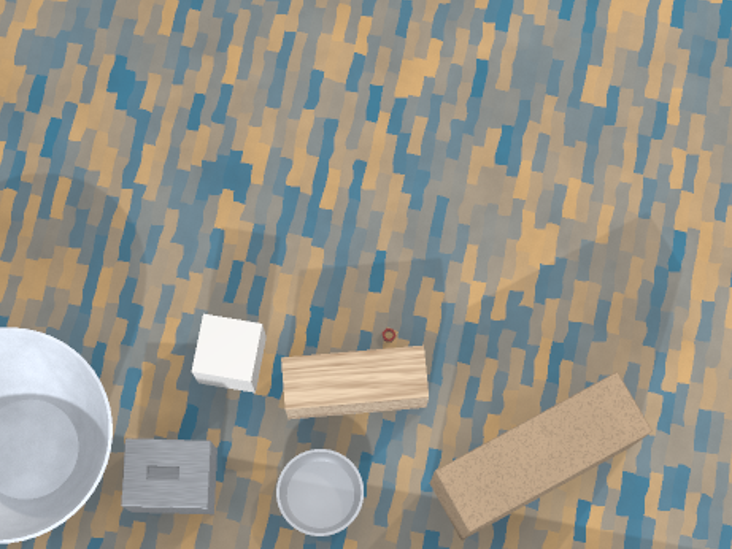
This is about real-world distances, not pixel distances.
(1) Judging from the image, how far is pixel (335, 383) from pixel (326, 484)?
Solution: About 3 inches
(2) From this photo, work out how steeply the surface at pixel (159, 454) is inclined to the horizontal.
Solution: About 0 deg
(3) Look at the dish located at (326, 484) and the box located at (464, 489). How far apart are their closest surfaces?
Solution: About 2 inches
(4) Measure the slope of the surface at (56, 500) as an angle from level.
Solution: About 59 deg
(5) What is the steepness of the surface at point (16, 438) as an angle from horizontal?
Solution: About 0 deg
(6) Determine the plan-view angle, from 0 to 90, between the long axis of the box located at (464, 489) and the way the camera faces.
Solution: About 61 deg
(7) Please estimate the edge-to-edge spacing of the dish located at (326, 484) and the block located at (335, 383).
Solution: About 1 inch
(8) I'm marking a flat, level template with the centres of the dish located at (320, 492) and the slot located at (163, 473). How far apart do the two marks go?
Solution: About 4 inches
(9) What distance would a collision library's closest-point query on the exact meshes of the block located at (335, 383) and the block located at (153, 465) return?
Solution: About 2 inches
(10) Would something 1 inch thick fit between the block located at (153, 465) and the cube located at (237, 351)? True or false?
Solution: True
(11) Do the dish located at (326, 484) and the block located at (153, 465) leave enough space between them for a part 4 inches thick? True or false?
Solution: False
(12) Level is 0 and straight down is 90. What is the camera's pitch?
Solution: About 75 deg
